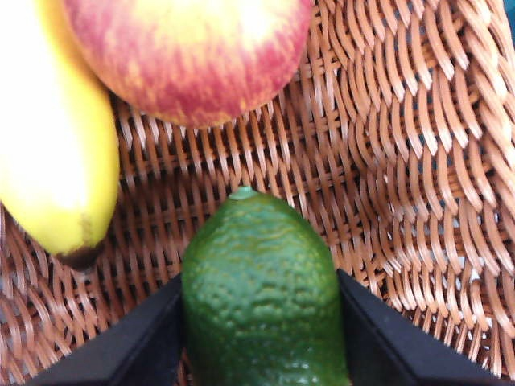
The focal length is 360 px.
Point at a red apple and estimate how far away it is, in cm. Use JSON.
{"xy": [189, 56], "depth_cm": 9.0}
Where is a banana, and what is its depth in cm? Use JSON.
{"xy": [48, 145], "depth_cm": 10.7}
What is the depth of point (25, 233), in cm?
13.9
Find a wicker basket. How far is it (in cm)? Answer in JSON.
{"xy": [418, 162], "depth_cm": 12.8}
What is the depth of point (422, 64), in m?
0.121
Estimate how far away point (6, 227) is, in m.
0.134
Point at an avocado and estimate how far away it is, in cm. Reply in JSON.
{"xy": [257, 297], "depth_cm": 8.7}
